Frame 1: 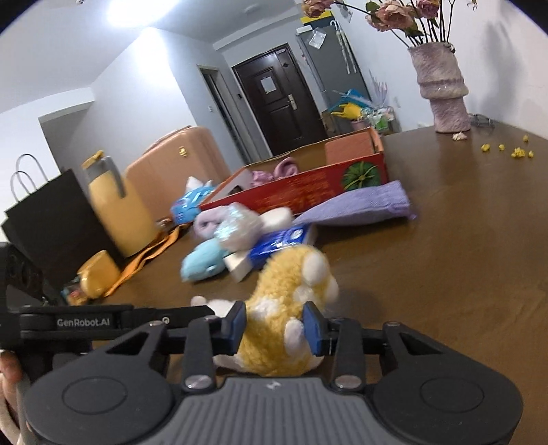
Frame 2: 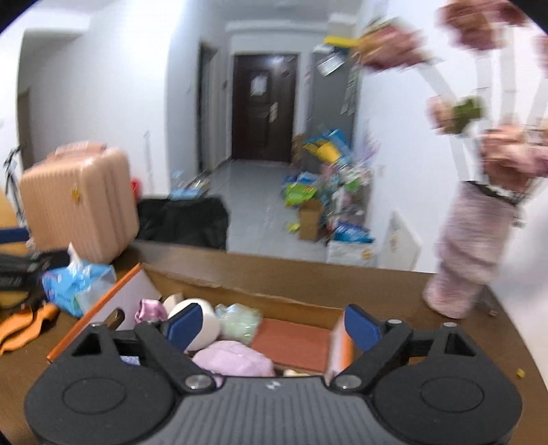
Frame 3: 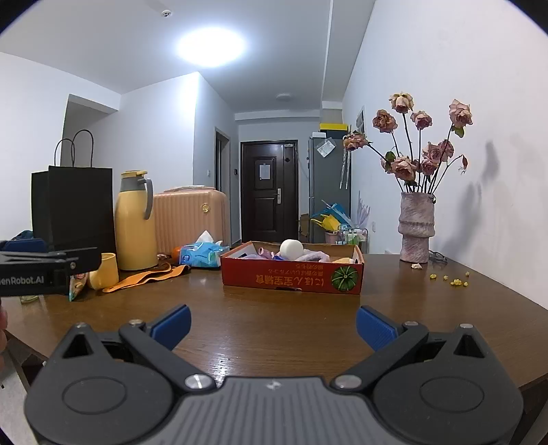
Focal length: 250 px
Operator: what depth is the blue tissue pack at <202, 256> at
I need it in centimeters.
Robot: 74.1 centimetres from the camera.
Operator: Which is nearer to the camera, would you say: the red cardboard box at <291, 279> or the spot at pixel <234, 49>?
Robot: Going with the red cardboard box at <291, 279>.
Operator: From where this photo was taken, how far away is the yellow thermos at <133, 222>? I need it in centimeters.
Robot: Approximately 69.1 centimetres.
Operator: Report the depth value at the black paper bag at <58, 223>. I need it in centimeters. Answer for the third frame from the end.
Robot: Around 48.4 centimetres.
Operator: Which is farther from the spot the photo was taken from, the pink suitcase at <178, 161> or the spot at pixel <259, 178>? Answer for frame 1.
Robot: The pink suitcase at <178, 161>, by depth.
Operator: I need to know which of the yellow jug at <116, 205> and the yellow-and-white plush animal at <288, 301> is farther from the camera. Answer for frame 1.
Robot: The yellow jug is further.
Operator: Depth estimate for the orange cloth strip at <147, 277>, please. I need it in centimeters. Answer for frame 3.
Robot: Estimated at 64.4 centimetres.
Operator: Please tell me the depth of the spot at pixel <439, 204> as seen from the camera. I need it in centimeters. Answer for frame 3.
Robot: The camera is 94.0 centimetres from the spot at pixel <439, 204>.
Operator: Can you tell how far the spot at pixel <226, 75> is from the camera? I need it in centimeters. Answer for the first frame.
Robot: That's 380.5 centimetres.
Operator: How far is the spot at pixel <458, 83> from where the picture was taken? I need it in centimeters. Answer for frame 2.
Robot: About 58.3 centimetres from the camera.
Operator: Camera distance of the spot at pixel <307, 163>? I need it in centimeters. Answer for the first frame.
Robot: About 56.8 centimetres.
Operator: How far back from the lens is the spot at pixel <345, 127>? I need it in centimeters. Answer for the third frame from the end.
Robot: About 282.7 centimetres from the camera.
